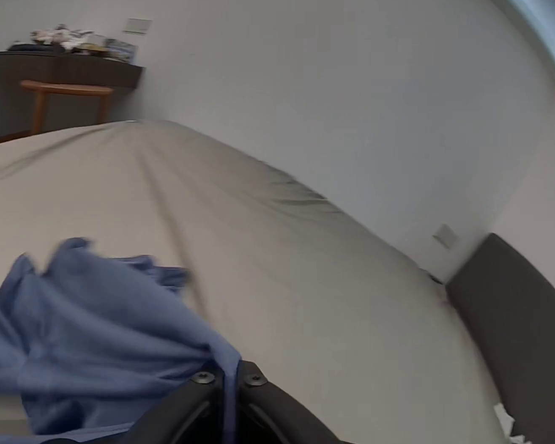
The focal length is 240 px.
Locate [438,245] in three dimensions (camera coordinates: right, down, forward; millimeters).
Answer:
(1003, 104, 1295)

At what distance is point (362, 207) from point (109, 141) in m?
1.185

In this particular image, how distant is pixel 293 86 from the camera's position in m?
1.087

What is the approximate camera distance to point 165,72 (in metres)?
1.082

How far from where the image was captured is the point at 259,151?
1218 mm

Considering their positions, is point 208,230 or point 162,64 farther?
point 162,64

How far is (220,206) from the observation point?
570 millimetres

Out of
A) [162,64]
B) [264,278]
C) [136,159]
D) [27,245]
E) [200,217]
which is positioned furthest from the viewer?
[162,64]

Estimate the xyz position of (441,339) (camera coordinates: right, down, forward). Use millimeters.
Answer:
(594, 373, 657)

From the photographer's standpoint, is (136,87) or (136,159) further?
(136,87)

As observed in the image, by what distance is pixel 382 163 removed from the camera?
1.181m

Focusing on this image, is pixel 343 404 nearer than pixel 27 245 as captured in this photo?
No

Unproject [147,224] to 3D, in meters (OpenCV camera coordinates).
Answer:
(-0.219, 0.000, 0.368)

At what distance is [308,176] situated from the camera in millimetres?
1243

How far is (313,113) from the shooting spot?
3.706 ft

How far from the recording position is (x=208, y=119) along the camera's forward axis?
1174mm

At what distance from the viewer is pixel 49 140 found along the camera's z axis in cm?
42.3

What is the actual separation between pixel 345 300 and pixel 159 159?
0.626 meters

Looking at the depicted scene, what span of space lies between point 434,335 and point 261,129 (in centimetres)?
115.9

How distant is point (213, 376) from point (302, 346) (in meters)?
0.281

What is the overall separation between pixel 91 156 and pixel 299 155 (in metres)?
0.951

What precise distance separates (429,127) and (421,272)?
0.806m

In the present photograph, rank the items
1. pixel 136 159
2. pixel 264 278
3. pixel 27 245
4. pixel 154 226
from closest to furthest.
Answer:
pixel 27 245, pixel 154 226, pixel 264 278, pixel 136 159
